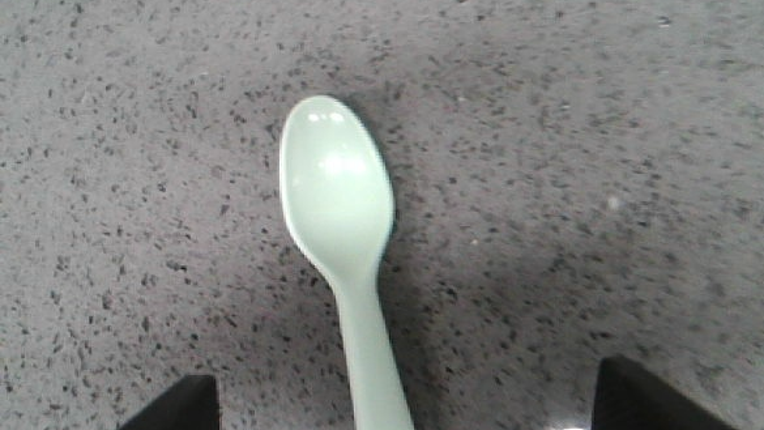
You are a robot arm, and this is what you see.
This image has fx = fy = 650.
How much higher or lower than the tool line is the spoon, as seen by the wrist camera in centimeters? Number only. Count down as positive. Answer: -1.5
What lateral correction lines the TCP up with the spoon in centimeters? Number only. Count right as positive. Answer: -1.8
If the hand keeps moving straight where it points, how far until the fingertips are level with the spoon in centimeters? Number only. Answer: 8.0
